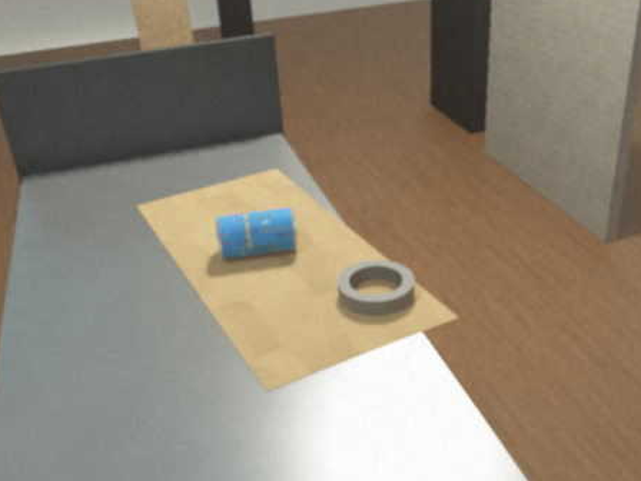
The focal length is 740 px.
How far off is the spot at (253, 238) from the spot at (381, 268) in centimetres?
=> 20.3
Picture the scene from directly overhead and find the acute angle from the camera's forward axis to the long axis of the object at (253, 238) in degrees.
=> 83
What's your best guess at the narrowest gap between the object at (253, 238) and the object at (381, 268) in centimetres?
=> 11.3
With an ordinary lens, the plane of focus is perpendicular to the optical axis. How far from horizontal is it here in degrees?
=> 61
